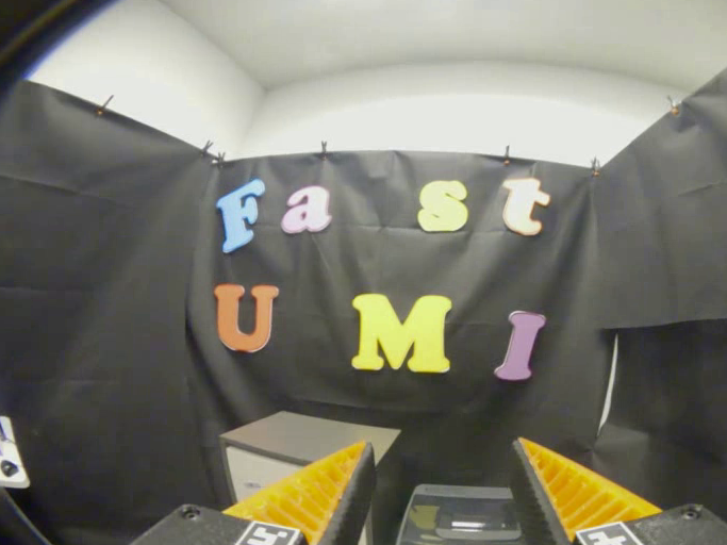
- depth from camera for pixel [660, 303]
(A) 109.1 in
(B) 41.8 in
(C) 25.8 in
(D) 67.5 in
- C
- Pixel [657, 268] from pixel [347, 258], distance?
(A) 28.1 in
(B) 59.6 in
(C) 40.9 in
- C
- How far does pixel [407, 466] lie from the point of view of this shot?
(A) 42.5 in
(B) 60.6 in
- A
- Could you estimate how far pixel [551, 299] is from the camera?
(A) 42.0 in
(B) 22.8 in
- A
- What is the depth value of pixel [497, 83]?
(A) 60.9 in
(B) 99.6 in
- A
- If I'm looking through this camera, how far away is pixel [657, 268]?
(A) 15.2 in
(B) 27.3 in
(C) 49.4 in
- B
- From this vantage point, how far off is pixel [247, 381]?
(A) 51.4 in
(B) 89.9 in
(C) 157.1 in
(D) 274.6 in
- A
